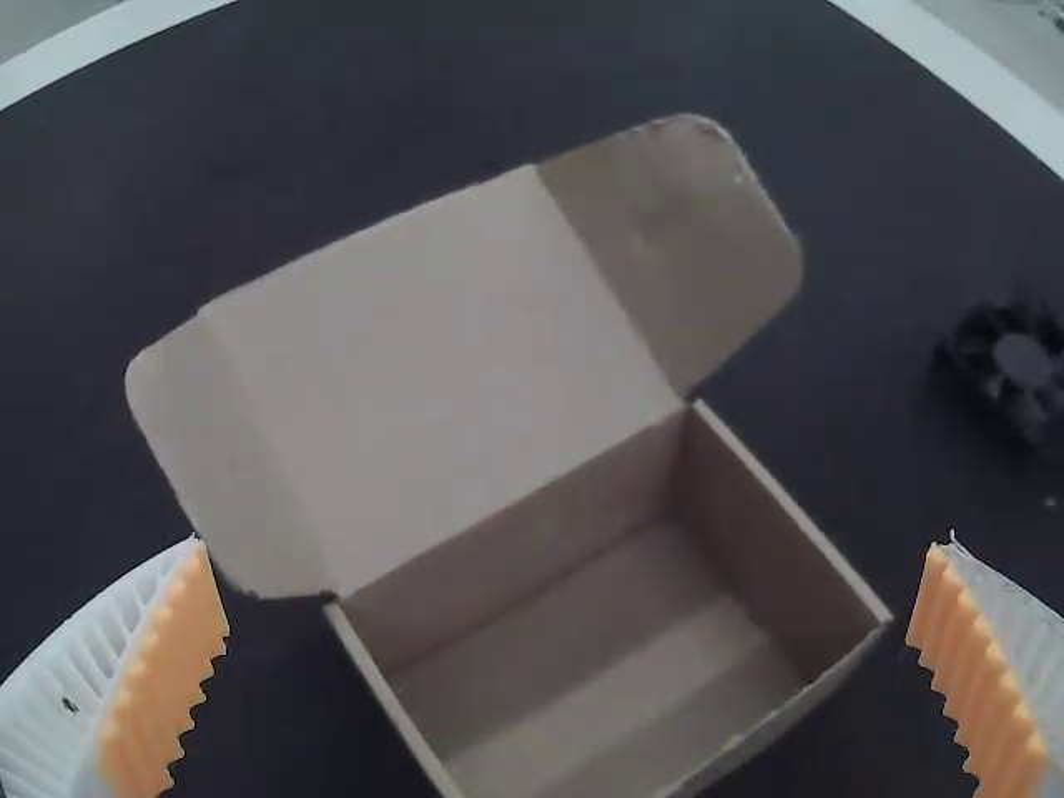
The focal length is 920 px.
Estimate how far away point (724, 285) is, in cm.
34.8
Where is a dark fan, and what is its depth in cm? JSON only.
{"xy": [1006, 349], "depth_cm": 48.3}
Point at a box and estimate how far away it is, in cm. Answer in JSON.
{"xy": [434, 428], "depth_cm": 35.2}
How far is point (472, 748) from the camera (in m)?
0.38
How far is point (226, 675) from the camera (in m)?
0.39
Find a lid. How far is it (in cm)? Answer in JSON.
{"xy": [356, 406], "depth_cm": 34.6}
